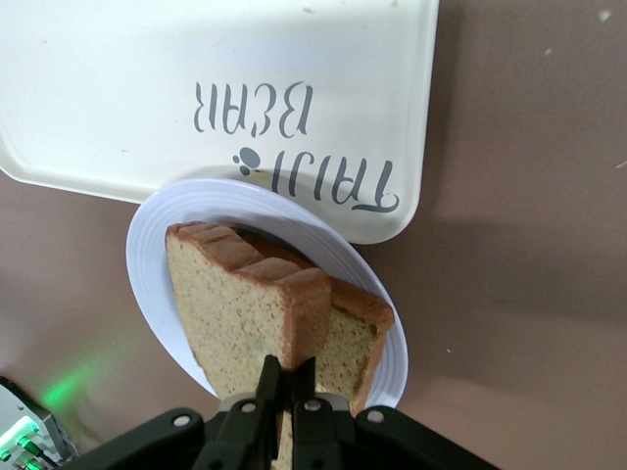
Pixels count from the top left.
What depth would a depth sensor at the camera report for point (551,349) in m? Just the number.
0.216
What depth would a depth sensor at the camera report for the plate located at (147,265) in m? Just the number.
0.284
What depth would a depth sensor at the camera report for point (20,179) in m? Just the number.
0.338
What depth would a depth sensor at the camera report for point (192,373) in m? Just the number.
0.331
